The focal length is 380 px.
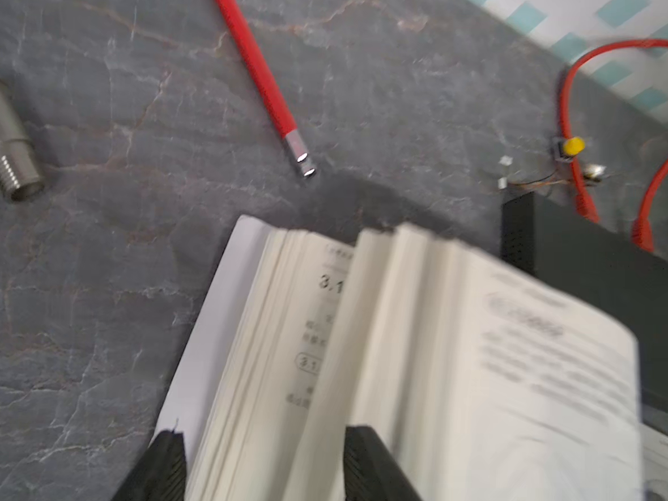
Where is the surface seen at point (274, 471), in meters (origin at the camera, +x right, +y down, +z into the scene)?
(-0.027, 0.089, 0.165)

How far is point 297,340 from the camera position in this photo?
189 mm

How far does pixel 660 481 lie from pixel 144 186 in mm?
372

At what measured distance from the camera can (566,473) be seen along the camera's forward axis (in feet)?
0.600

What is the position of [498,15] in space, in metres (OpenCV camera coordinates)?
(0.163, -0.226, 0.425)

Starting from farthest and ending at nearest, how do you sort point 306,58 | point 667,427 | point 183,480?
point 667,427 > point 306,58 > point 183,480

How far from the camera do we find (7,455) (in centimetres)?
13.2

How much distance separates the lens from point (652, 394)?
0.989 feet

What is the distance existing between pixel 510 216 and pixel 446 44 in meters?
0.147

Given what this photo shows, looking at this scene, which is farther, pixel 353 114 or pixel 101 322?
pixel 353 114

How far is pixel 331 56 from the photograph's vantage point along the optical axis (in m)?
0.273

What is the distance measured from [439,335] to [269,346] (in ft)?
0.251

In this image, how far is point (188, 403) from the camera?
0.560 feet

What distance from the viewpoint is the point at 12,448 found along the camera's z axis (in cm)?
13.3

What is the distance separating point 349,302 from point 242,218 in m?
0.074

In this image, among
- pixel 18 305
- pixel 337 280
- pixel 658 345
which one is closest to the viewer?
pixel 18 305

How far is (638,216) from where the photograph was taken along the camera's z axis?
14.59 inches

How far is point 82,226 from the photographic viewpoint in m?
0.165

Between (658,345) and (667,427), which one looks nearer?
(658,345)

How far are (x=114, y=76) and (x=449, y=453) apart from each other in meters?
0.234

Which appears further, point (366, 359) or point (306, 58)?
point (306, 58)

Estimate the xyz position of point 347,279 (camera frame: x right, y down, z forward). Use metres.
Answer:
(0.005, 0.013, 0.189)

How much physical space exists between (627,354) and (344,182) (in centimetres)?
16.4
